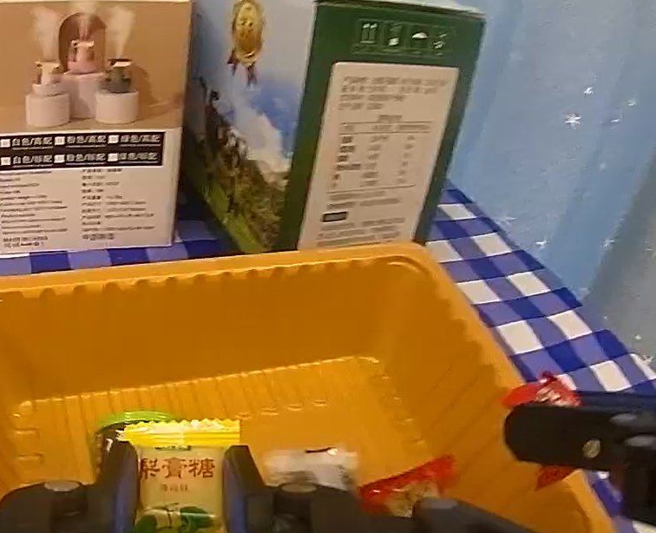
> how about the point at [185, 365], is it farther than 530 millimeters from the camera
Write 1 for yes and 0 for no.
0
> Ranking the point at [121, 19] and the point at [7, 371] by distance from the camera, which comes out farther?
point at [121, 19]
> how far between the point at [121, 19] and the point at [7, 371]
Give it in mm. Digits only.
216
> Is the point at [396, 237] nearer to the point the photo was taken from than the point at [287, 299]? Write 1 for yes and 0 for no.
0
